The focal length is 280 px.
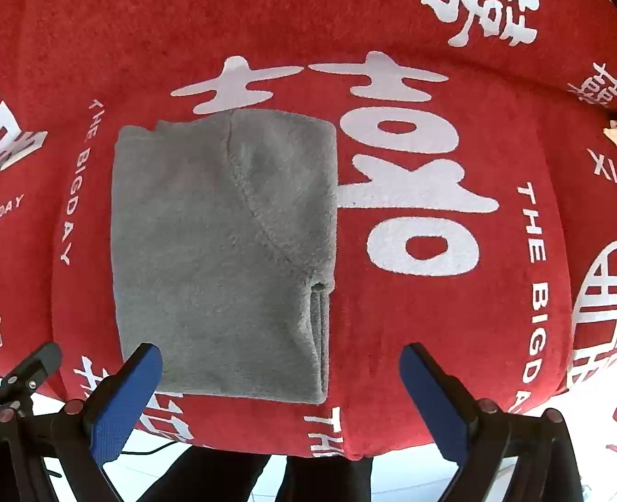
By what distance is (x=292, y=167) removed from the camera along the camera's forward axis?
0.831 ft

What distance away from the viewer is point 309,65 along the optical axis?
1.119 ft

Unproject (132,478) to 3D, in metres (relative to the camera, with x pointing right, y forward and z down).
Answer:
(-0.858, 0.879, 1.150)

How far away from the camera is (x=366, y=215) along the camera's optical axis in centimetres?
29.1

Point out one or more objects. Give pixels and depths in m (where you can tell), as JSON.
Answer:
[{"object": "gray fleece garment", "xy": [218, 250], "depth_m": 0.245}, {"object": "red blanket", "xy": [379, 20]}]

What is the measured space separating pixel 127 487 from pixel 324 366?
1.612 m

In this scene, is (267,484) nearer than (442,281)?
No

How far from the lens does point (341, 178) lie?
0.979 feet

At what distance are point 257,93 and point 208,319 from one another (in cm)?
28.7

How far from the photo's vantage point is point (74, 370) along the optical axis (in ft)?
0.987

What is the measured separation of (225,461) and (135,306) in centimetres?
33.5

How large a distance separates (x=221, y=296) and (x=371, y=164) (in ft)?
0.687

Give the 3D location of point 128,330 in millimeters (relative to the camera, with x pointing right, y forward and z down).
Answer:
(-183, 241, 81)

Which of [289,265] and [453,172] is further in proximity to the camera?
[453,172]

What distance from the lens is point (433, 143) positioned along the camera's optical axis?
306 mm

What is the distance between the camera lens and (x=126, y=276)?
24.4 cm

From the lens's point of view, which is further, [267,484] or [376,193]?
[267,484]

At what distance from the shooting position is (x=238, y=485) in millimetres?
335
